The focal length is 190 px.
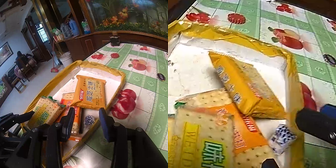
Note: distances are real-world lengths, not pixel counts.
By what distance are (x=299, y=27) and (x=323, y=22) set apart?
14.0cm

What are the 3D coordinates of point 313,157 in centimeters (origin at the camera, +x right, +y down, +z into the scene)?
(7.6, 8.3, 21.1)

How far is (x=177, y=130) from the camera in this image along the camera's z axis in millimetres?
128

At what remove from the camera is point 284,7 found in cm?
55.7

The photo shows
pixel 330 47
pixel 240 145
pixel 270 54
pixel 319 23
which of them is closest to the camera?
pixel 240 145

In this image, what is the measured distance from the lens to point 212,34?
0.282m

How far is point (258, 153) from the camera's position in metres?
0.165

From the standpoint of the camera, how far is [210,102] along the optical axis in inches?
7.45

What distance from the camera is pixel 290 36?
0.422 m

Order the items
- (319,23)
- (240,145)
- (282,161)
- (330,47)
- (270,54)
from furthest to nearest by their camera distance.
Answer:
(319,23), (330,47), (270,54), (282,161), (240,145)

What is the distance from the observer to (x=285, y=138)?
0.597 ft

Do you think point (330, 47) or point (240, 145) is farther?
point (330, 47)

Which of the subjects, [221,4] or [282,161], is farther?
[221,4]

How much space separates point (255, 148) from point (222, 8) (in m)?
0.380

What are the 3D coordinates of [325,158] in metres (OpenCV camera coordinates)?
(0.094, 0.086, 0.214)

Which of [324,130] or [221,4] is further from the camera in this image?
[221,4]

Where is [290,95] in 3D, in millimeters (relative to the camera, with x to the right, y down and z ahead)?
(50, 14, 247)

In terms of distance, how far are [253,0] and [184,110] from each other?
49.7 centimetres

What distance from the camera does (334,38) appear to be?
50.1cm

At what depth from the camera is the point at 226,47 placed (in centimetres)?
29.4

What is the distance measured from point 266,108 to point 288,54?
0.389 feet

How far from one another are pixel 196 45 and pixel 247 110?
0.530 feet

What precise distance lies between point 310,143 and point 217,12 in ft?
1.138
